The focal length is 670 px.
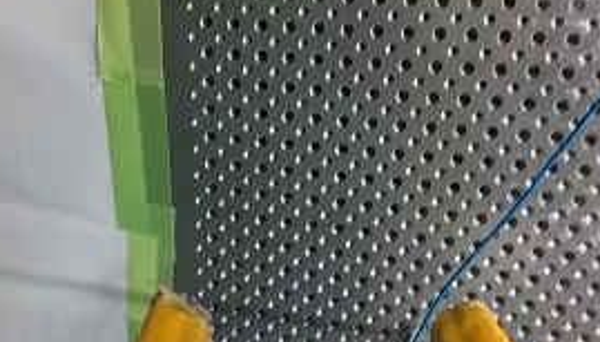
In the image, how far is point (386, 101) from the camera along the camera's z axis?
1.499 feet

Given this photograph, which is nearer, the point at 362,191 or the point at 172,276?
the point at 362,191

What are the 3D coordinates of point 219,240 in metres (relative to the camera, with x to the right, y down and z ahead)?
(-0.063, 0.054, 0.523)

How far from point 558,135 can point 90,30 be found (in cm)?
33.7

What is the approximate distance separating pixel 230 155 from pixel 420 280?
0.167 metres

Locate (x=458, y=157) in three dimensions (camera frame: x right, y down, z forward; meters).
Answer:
(0.108, -0.009, 0.456)

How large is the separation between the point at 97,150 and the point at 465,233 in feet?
0.945

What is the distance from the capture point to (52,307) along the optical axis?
0.595 metres

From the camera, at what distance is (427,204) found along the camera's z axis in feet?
1.539

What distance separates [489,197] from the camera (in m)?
0.455

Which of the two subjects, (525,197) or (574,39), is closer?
(574,39)

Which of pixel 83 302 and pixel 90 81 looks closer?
pixel 90 81

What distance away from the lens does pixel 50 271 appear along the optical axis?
58.3 cm

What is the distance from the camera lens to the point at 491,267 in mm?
468

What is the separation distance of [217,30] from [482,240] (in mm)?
235

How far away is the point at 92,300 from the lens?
0.578 metres

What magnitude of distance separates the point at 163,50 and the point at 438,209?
8.87 inches

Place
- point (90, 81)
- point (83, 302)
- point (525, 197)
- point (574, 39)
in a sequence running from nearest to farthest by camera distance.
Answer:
point (574, 39) → point (525, 197) → point (90, 81) → point (83, 302)

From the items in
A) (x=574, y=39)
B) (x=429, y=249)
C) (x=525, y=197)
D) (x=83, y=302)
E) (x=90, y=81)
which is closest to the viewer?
(x=574, y=39)

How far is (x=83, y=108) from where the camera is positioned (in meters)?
0.525

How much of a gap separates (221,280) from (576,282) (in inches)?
10.40

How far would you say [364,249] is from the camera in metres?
0.491

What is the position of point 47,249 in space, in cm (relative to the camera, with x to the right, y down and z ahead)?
(-21.5, 6.7, 57.6)
